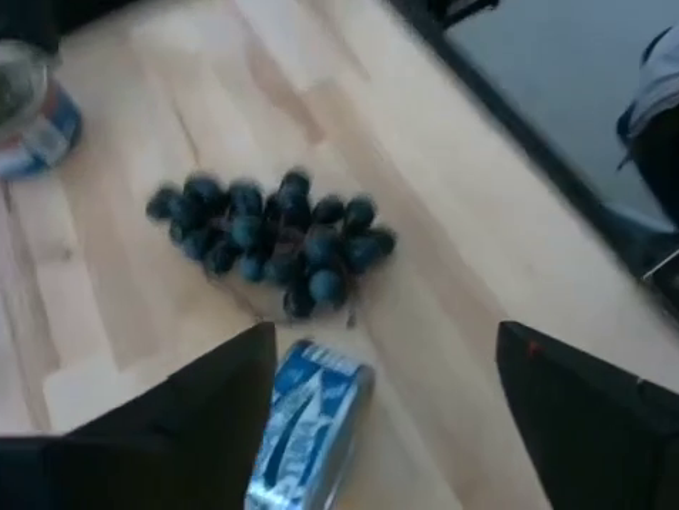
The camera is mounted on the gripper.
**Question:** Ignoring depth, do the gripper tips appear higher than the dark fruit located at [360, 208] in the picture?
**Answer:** no

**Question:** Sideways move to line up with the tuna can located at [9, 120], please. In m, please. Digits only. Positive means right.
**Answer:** -0.234

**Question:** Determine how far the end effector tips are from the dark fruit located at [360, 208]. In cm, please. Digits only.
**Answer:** 14.6

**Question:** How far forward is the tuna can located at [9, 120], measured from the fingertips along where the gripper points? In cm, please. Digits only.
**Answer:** 21.6

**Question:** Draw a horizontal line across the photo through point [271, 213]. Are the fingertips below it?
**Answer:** yes

